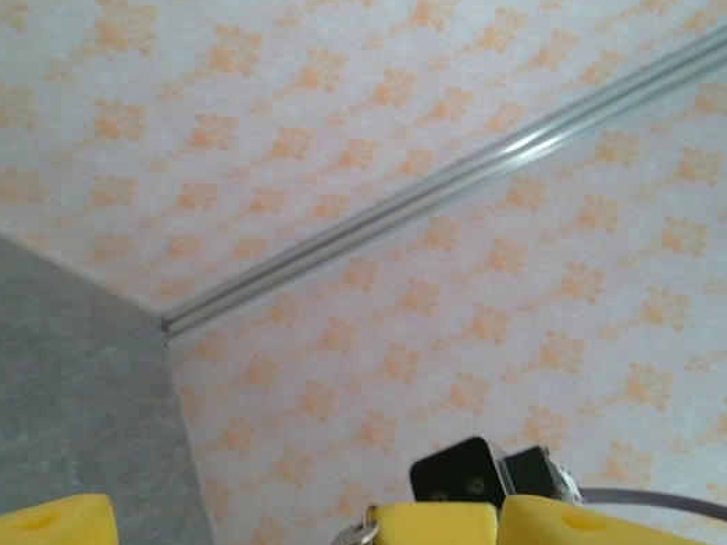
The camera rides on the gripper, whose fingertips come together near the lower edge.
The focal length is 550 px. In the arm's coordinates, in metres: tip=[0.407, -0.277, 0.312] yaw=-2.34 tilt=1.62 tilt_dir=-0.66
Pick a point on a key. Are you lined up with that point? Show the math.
Key: at (359, 533)
Going straight down, the gripper lands: left of the image
Gap right in the image ≈ 0.044 m
Gap up in the image ≈ 0.047 m
Image right, in the arm's axes = (cos(yaw), sin(yaw)) = (cos(-2.34), sin(-2.34)) = (-0.696, -0.718)
Image up, in the arm's axes = (-sin(yaw), cos(yaw)) = (0.718, -0.696)
Move = gap right × image right + gap up × image up = 0.044 × (-0.696, -0.718) + 0.047 × (0.718, -0.696) = (0.003, -0.064) m
New position = tip + move = (0.407, -0.277) + (0.003, -0.064) = (0.410, -0.341) m
Length of the move = √(0.003² + (-0.064)²) = 0.064 m
Lined up (within 0.02 m)? 0.064 ≥ 0.02, so no
